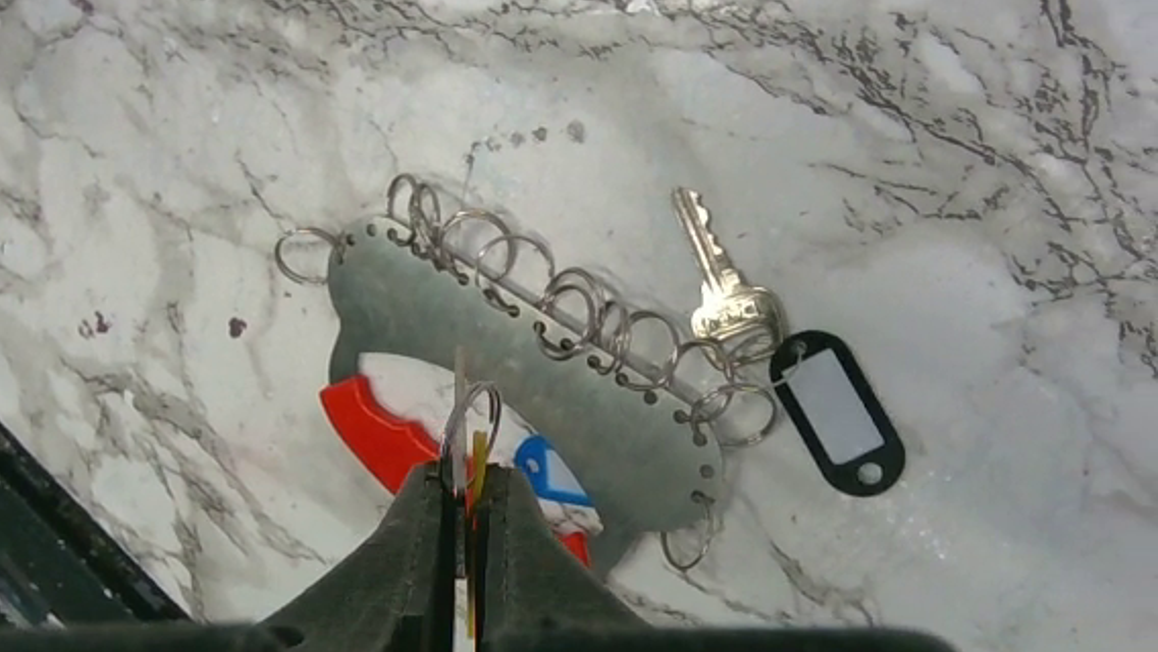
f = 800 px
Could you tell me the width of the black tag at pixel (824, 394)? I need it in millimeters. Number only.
21
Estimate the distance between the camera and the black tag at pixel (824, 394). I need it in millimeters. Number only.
217
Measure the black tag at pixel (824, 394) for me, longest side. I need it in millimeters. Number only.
48
